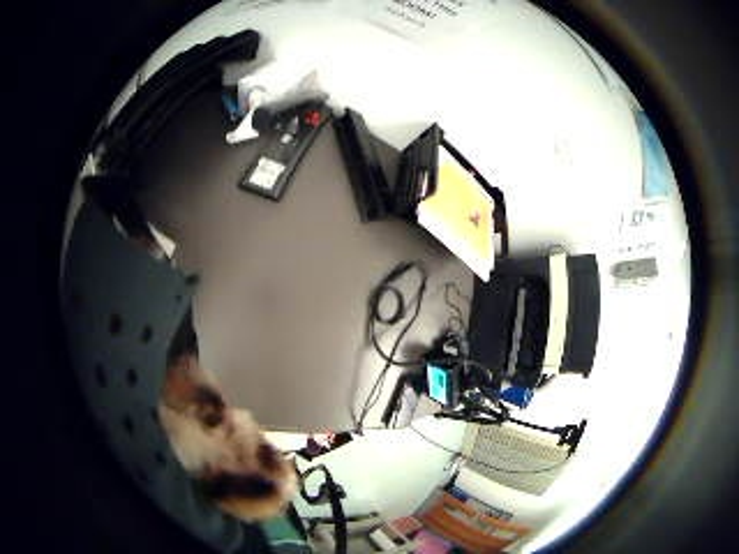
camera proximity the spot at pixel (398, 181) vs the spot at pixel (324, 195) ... The spot at pixel (324, 195).
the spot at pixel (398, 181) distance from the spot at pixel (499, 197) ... 36.2 cm.
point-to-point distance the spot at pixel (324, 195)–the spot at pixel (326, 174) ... 5.1 cm.
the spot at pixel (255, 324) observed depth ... 25.0 cm.
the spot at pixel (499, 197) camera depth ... 47.6 cm.
